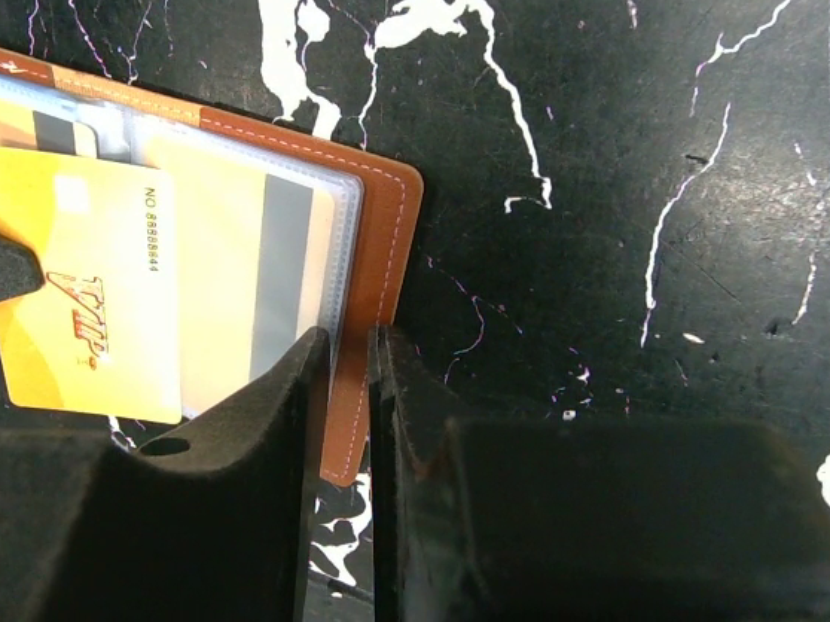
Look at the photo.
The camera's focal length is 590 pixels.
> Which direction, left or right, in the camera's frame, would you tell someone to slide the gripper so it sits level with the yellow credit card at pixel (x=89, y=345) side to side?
Left
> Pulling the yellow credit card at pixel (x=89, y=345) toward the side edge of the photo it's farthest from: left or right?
Right
